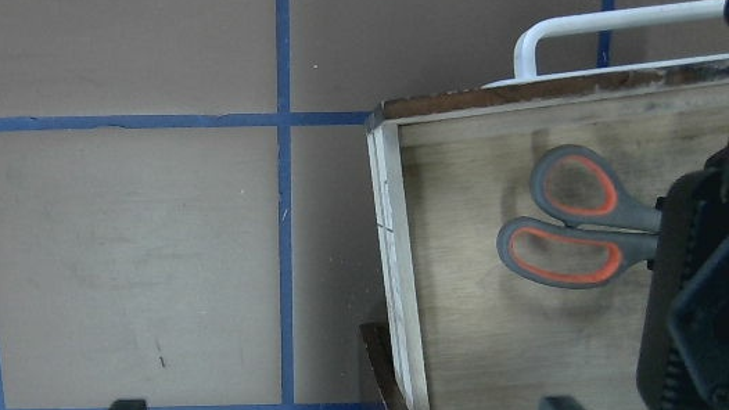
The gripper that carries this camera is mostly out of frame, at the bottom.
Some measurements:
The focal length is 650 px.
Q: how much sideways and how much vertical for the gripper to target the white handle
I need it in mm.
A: Aligning the claw with the white handle in the gripper's own frame takes 194 millimeters to the right and 123 millimeters up.
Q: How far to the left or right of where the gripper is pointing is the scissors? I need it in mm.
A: The arm's lateral step to align the jaws with the scissors is 171 millimeters to the right.
